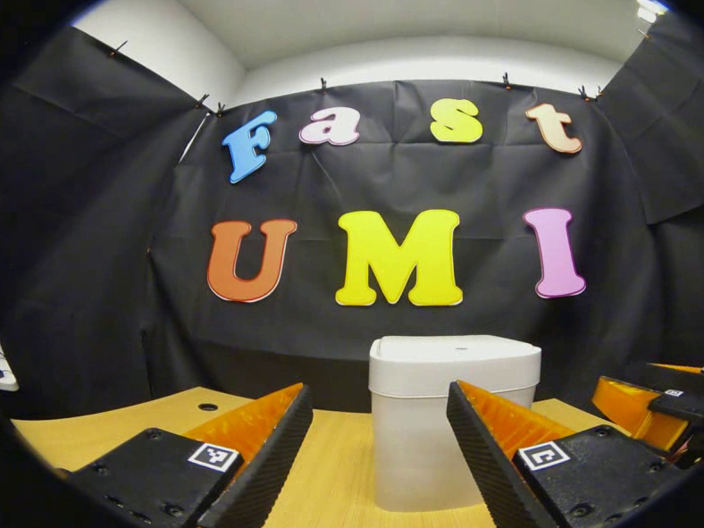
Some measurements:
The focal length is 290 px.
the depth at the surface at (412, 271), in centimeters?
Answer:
72.0
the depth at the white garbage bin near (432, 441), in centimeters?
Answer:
23.9
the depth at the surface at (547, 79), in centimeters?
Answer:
75.1
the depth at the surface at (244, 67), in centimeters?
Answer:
149.7
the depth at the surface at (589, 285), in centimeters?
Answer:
59.6
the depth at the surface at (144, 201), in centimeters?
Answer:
76.4
